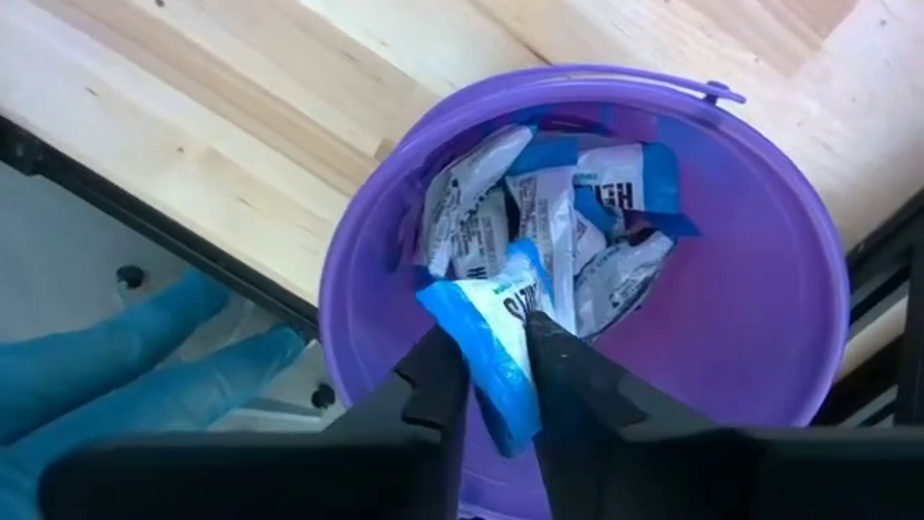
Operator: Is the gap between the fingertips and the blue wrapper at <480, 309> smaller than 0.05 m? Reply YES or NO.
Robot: YES
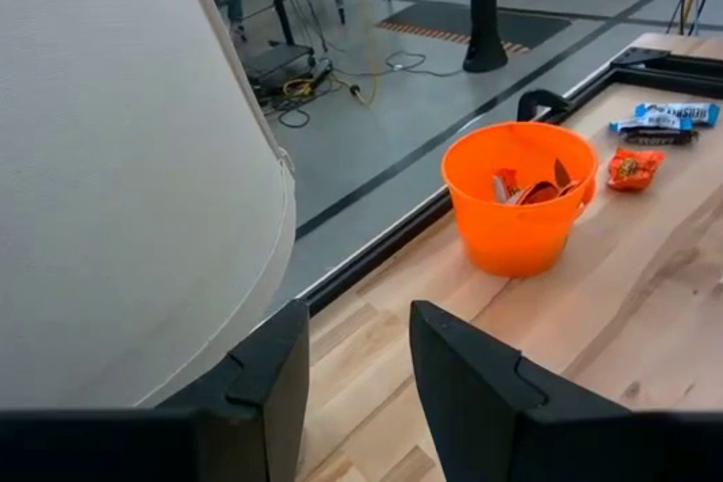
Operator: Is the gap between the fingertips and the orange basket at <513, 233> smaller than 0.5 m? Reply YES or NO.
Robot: YES
